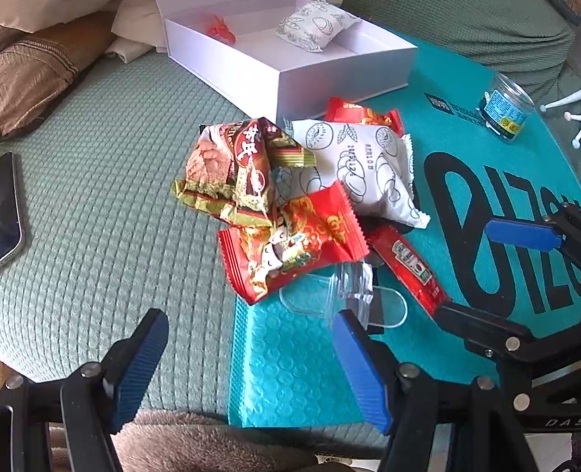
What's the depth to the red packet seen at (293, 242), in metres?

About 0.147 metres

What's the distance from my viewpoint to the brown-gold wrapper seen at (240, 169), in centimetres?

About 15.2 centimetres

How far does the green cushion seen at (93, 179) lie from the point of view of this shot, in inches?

About 7.2 inches

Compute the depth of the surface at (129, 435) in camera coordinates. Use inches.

About 3.8 inches

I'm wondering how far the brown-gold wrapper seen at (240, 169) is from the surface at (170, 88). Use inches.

About 7.3 inches

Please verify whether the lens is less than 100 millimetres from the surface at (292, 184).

No

